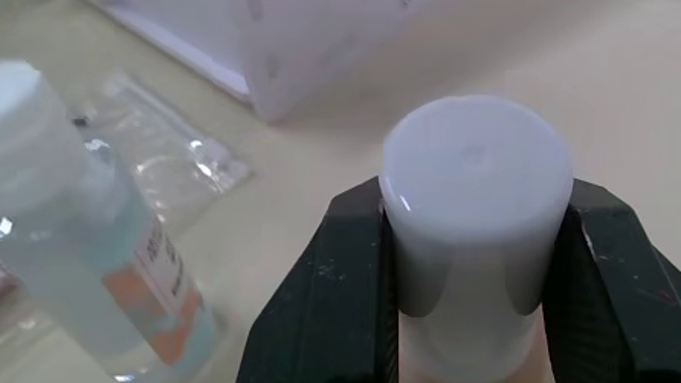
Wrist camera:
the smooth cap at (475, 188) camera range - 0.077 metres.
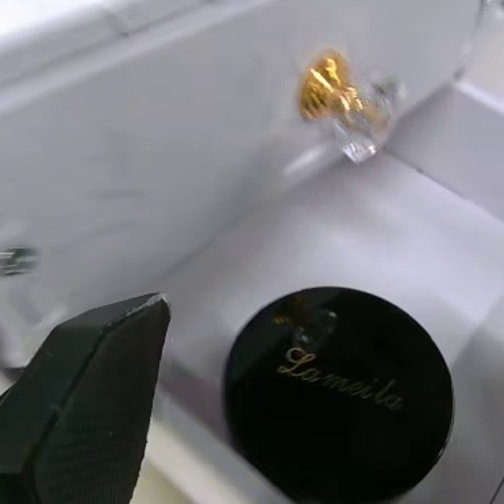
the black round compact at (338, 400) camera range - 0.095 metres.
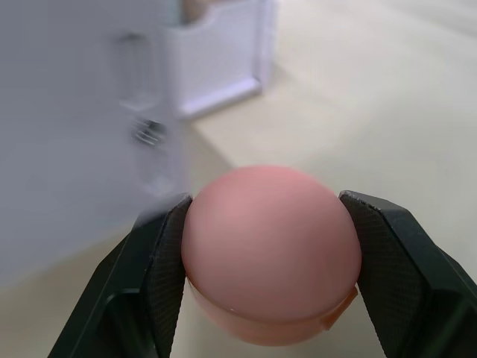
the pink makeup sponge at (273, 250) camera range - 0.074 metres.
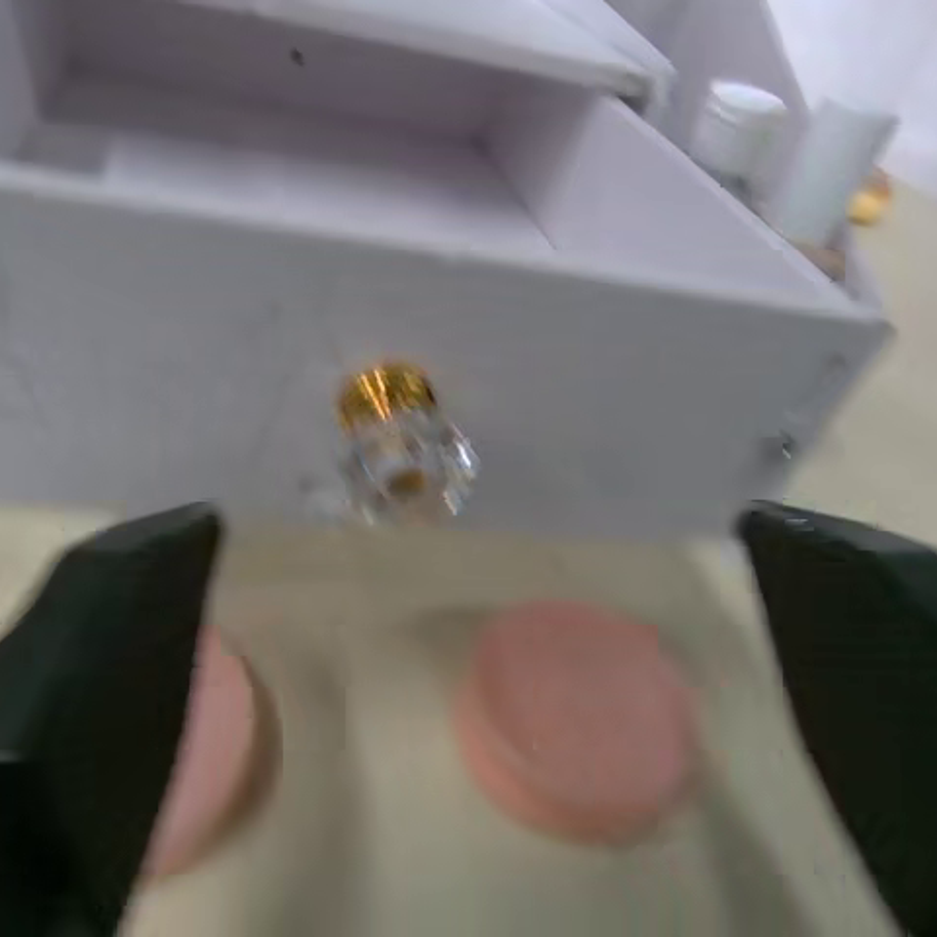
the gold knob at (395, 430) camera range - 0.098 metres.
